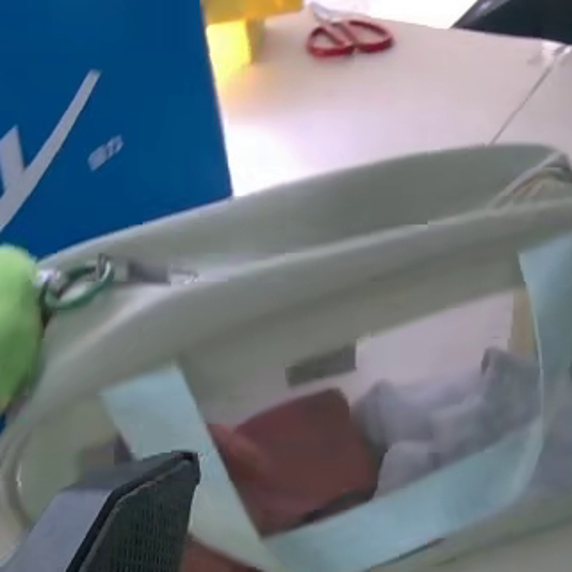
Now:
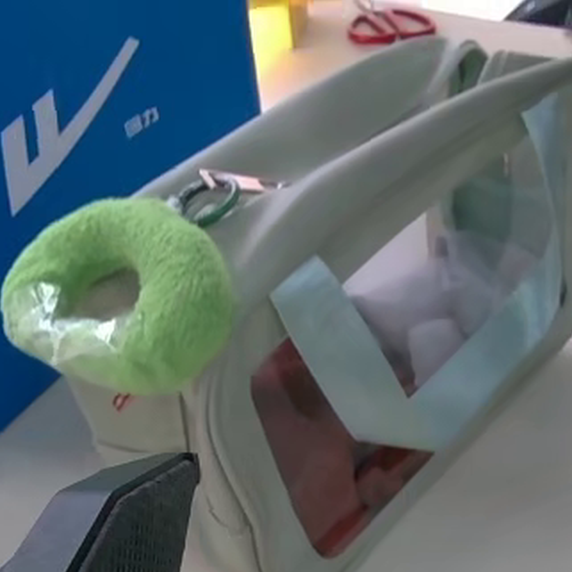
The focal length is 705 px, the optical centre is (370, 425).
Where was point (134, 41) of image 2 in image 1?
[95, 74]
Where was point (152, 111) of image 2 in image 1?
[116, 140]
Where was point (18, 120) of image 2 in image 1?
out of view
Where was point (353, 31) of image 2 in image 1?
[311, 43]
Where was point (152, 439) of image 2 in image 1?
hidden
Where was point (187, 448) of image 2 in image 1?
hidden
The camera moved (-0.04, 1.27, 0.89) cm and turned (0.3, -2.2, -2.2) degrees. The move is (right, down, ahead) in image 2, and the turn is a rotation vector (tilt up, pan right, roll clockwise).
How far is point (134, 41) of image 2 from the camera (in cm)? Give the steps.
Same point in image 1: (95, 74)
Lens distortion: too large to triangulate
Depth by eye ≈ 36.0 cm
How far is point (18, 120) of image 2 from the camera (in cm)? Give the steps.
Same point in image 1: out of view, so can't triangulate
Depth by eye ≈ 31.4 cm
